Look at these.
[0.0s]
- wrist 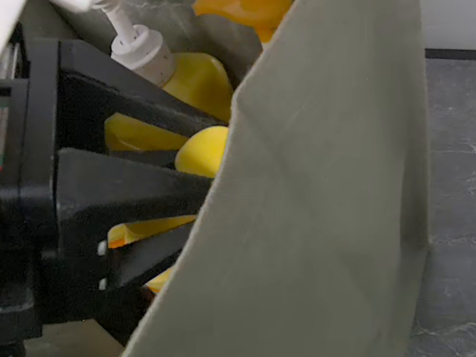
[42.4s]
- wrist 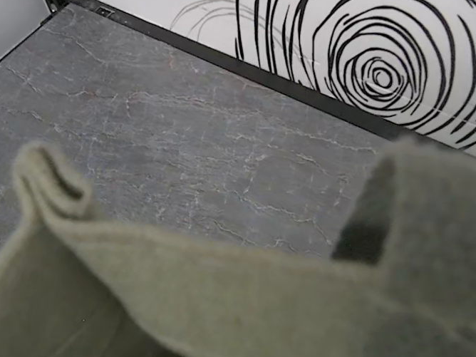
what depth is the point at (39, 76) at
~519 mm
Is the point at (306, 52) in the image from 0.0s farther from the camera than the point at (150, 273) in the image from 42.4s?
Yes
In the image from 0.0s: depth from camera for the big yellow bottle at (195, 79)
~288 mm
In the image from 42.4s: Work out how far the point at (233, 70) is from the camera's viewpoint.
~510 mm
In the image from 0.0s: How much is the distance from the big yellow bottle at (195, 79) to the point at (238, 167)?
~152 mm
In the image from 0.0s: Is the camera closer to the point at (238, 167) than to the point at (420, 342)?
Yes
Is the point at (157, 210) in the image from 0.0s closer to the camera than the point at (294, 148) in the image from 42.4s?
Yes
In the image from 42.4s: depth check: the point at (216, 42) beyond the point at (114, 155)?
Yes
